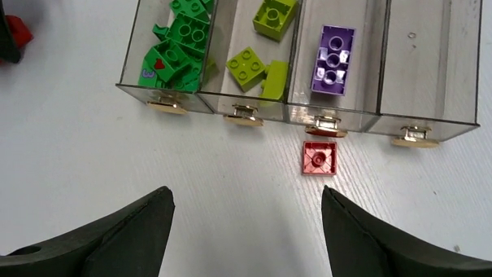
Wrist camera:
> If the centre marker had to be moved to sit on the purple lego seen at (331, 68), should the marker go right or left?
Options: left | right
right
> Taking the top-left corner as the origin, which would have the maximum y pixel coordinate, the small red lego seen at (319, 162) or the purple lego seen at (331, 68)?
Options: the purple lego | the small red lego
the small red lego
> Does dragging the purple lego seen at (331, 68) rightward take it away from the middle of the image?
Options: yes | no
yes
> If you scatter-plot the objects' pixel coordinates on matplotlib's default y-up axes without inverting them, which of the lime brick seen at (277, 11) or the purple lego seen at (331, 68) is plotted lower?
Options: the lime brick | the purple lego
the lime brick
